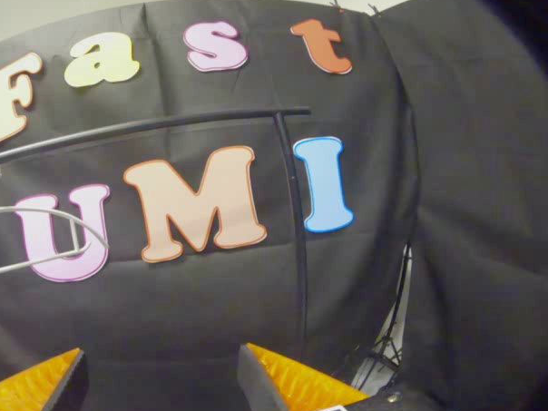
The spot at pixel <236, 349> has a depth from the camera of 77.7 cm.
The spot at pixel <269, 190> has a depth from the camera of 81.0 cm.
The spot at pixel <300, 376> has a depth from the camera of 11.2 cm.
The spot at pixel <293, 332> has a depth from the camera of 82.7 cm.
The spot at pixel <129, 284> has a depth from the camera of 69.7 cm.
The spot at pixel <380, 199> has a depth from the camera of 90.8 cm.
